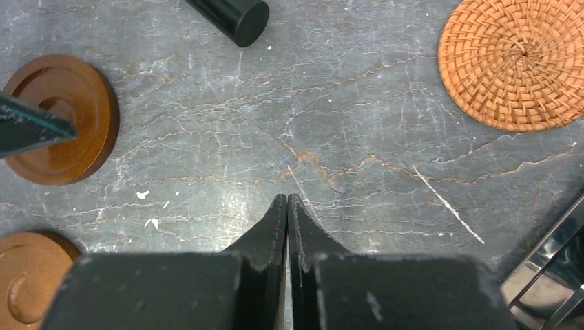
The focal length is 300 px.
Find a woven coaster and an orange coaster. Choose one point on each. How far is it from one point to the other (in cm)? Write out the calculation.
Woven coaster: at (512, 45), depth ≈ 19.9 cm
Orange coaster: at (57, 82), depth ≈ 24.5 cm
Difference in the image plane ≈ 34.4 cm
Depth difference = 24.5 - 19.9 = 4.6 cm
Distance = sqrt(difference in the image plane^2 + depth difference^2) = sqrt(34.4^2 + 4.6^2) = 34.7 cm
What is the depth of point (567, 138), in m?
0.195
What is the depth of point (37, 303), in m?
0.241
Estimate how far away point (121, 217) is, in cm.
24.1
